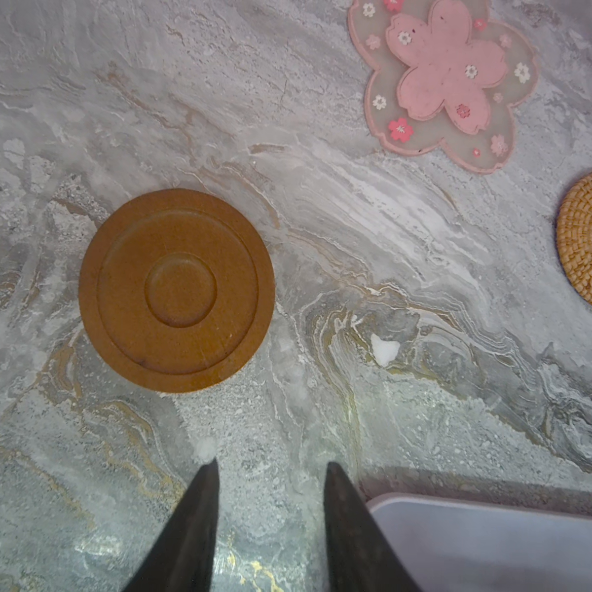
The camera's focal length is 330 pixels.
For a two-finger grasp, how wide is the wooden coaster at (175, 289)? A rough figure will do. about 0.11 m
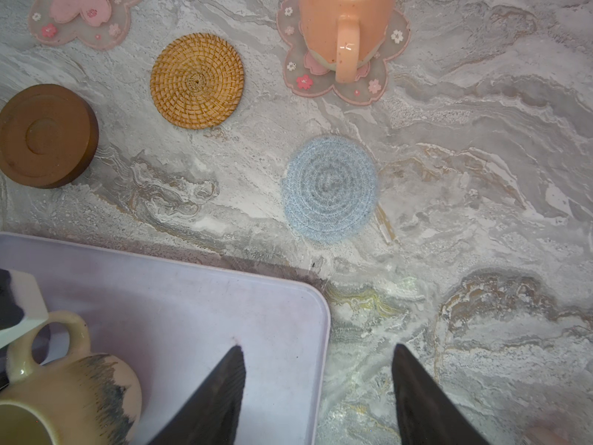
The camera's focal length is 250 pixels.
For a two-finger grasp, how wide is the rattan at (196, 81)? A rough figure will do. about 0.11 m
